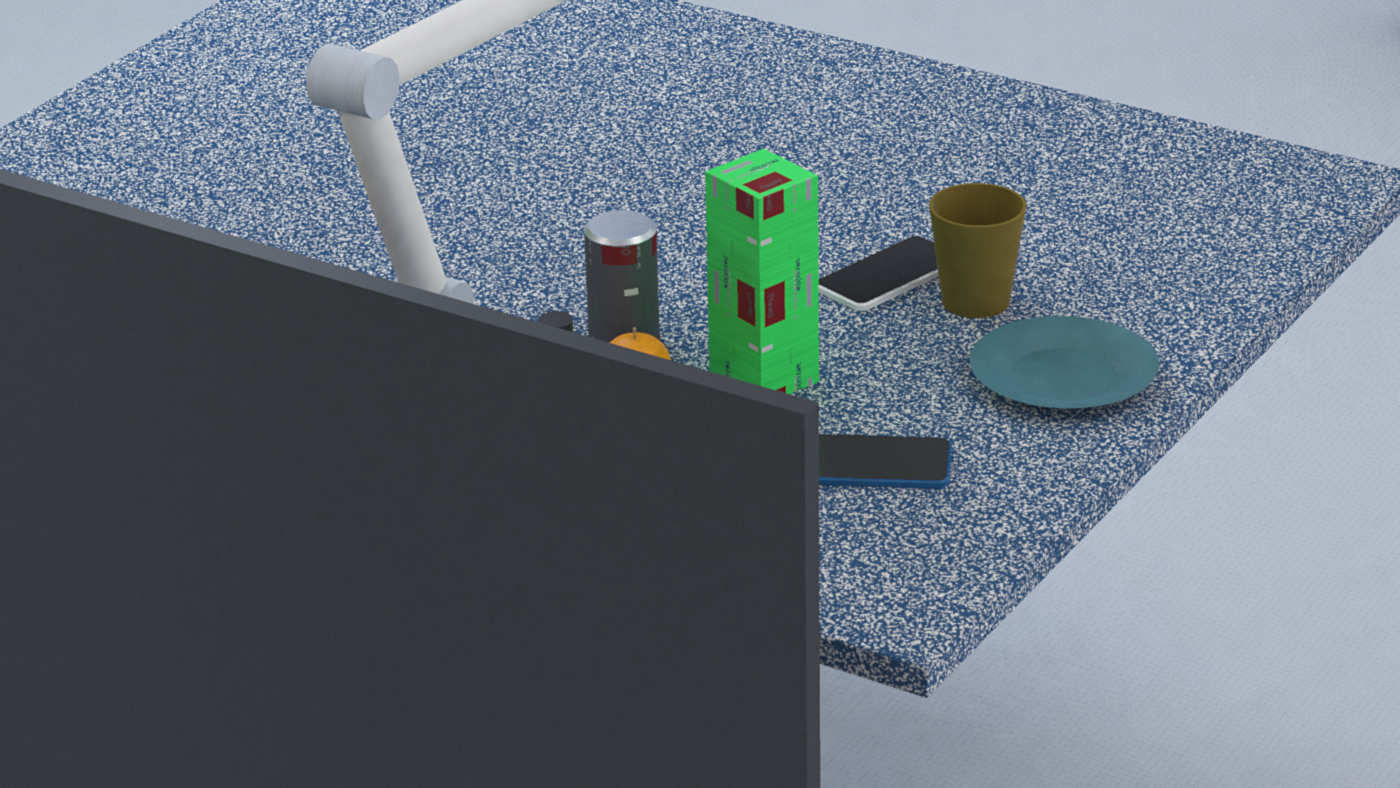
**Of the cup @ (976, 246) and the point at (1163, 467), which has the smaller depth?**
the cup @ (976, 246)

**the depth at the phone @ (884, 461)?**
332 cm

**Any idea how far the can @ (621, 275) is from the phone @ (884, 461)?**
32 cm

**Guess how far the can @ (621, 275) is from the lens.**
346 cm

